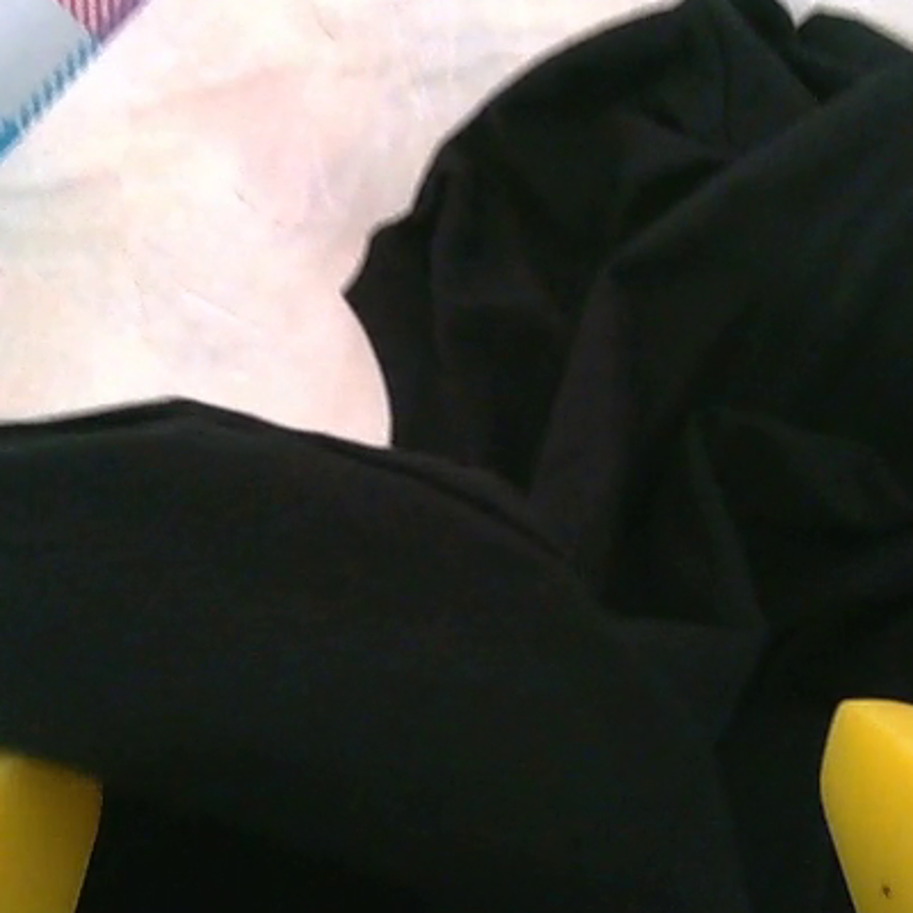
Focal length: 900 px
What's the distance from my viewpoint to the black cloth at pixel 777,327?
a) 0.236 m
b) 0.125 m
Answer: a
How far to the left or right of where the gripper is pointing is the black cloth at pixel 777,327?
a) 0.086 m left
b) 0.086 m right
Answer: b
